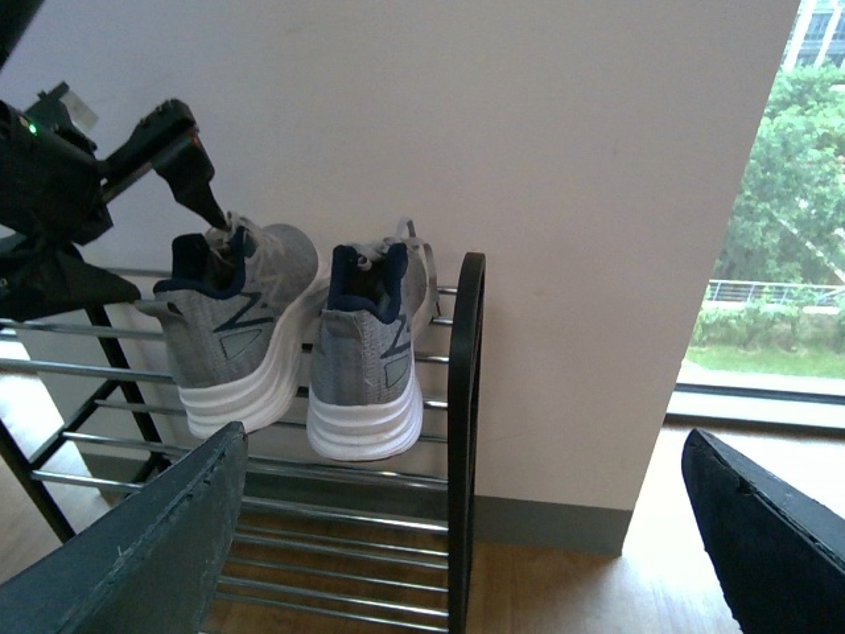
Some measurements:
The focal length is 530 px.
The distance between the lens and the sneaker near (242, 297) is 35.3 centimetres.
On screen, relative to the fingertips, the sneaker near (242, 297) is higher.
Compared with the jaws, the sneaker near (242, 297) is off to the left.
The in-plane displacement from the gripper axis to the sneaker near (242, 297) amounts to 13.0 centimetres to the left and 9.2 centimetres down.
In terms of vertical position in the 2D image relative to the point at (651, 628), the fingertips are further up.
